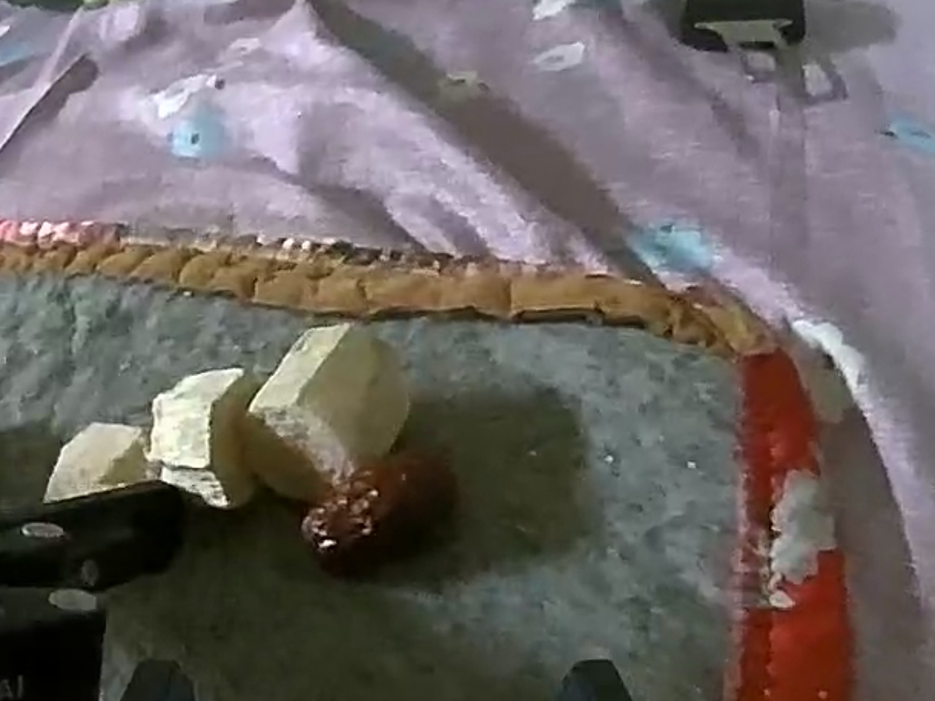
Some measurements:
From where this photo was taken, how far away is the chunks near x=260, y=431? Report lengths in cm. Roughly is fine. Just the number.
19
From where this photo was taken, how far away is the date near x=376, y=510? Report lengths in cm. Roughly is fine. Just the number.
18
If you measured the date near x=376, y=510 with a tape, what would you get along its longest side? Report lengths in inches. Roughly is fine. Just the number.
1
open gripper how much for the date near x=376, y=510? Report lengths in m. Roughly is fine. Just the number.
0.02
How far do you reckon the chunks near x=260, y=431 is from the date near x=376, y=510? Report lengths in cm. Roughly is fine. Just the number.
3
